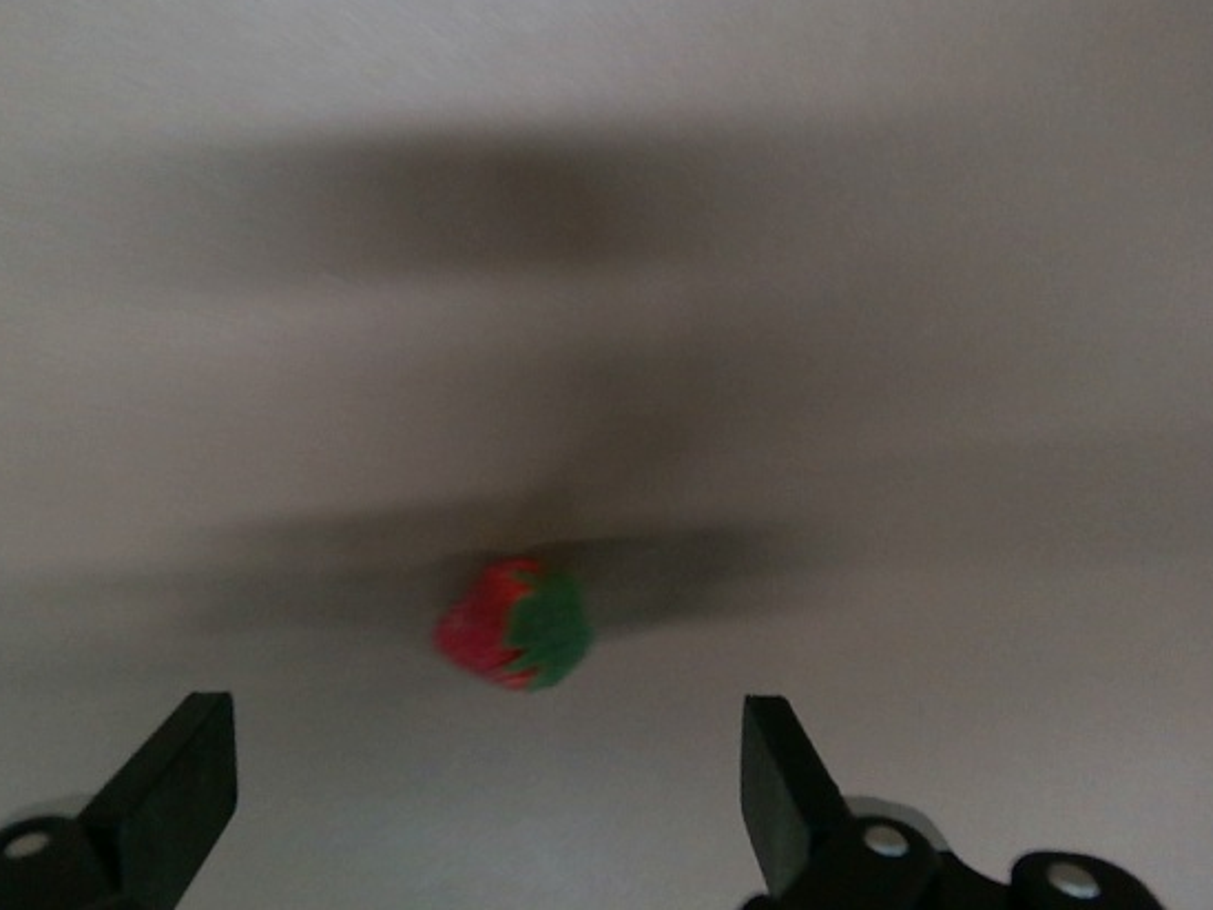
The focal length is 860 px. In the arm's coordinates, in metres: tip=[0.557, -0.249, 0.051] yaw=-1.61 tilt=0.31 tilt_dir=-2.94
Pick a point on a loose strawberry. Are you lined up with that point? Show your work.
Loose strawberry: pixel (514, 623)
Going straight down, the gripper lands at: (486, 567)
Gap right in the image ≈ 0.006 m
Gap up in the image ≈ -0.007 m
Image right, in the arm's axes = (cos(yaw), sin(yaw)) = (cos(-1.61), sin(-1.61)) = (-0.039, -0.999)
Image up, in the arm's axes = (-sin(yaw), cos(yaw)) = (0.999, -0.039)
Move = gap right * image right + gap up * image up = 0.006 * (-0.039, -0.999) + (-0.007) * (0.999, -0.039) = (-0.007, -0.006) m
Goal = tip + move = (0.557, -0.249) + (-0.007, -0.006) = (0.550, -0.255) m
Length of the move = sqrt((-0.007)^2 + (-0.006)^2) = 0.009 m
Lined up (within 0.02 m)? 0.009 < 0.02, so yes
